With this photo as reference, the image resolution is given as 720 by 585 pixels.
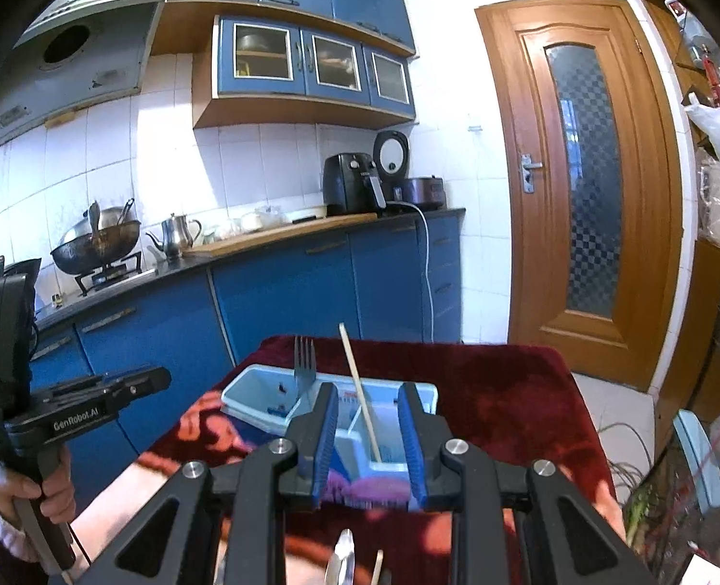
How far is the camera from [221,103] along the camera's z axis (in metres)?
0.80

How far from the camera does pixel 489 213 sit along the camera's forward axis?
1342 millimetres

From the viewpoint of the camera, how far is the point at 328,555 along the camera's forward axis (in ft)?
0.57

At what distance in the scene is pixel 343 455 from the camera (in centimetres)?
19.1

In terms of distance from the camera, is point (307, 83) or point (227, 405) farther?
point (307, 83)

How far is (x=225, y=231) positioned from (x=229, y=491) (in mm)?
1050

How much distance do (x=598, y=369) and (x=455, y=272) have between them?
915mm

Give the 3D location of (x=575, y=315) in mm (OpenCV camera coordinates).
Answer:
(1006, 88, 1113)

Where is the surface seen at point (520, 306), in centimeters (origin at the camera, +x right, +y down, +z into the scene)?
(80.1, 5.9, 131.8)

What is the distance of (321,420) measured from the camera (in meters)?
0.09

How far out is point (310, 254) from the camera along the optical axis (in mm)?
872

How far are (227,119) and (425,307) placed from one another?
1.22 m

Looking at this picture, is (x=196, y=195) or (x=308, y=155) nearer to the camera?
(x=196, y=195)

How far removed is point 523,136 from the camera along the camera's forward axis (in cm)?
105.6

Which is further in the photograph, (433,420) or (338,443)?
(338,443)

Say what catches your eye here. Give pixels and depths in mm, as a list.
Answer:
- spoon (344, 567): 158 mm
- metal fork (305, 365): 262 mm
- wooden chopstick (360, 392): 246 mm

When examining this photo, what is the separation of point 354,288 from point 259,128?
88.3 cm

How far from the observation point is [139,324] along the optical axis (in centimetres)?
54.8
